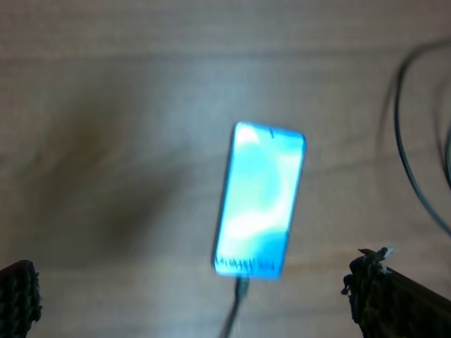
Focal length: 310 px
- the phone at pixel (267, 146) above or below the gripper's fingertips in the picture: above
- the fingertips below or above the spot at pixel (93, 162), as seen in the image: below
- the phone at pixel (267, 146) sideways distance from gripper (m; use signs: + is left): -0.082
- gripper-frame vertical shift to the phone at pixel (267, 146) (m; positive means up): -0.043
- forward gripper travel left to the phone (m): 0.216
